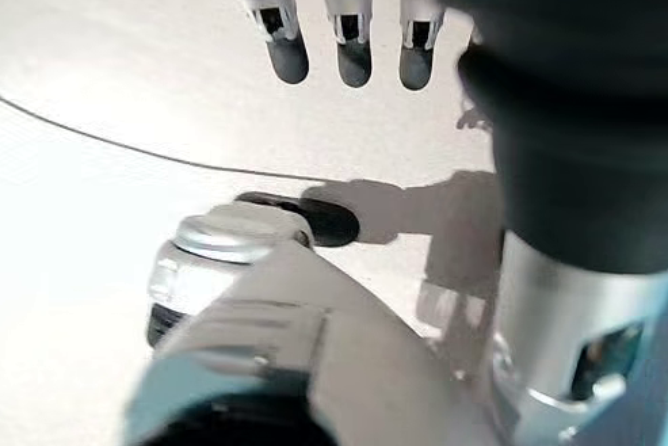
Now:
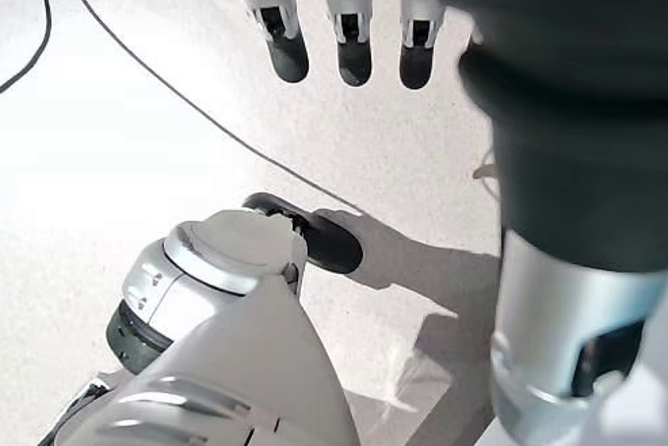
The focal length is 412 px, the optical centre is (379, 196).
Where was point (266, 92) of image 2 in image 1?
[219, 103]
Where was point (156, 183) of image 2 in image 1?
[149, 227]
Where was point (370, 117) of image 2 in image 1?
[326, 91]
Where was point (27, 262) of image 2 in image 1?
[57, 345]
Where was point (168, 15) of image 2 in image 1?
[95, 61]
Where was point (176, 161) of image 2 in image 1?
[160, 199]
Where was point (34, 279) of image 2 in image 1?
[70, 359]
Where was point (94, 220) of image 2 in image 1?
[104, 283]
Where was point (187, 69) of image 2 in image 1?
[135, 108]
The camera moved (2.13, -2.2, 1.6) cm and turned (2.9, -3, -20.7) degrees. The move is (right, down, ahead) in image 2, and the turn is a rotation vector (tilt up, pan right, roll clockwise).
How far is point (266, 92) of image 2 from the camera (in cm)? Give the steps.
Match in image 1: (219, 103)
Lens distortion: small
Corrected for the turn = (219, 103) rotated by (-2.9, 3, 20.7) degrees = (283, 81)
Shift in x = 283 − 266 = 17 px
Pixels from centre = 283 − 379 = -96 px
Depth = (focal length × move right − pixels from centre × move ahead) ÷ shift = (412 × 2.13 − (-96) × 1.6) ÷ 17 = (877.56 − (-153.6)) ÷ 17 = 1031.16 ÷ 17 = 60.7 cm
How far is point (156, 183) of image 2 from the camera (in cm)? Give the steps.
Match in image 1: (149, 227)
Lens distortion: small
Corrected for the turn = (149, 227) rotated by (-2.9, 3, 20.7) degrees = (176, 169)
Shift in x = 176 − 156 = 20 px
Pixels from centre = 176 − 379 = -203 px
Depth = (focal length × move right − pixels from centre × move ahead) ÷ shift = (412 × 2.13 − (-203) × 1.6) ÷ 20 = (877.56 − (-324.8)) ÷ 20 = 1202.36 ÷ 20 = 60.1 cm
